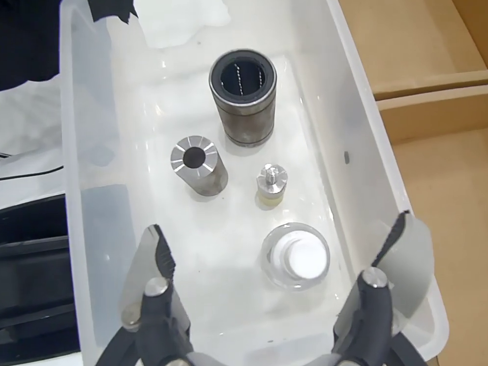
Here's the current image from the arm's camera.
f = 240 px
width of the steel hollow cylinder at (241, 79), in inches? approximately 1.8 in
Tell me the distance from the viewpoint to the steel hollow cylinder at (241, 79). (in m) approximately 0.194 m
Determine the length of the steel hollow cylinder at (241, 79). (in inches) approximately 3.1 in
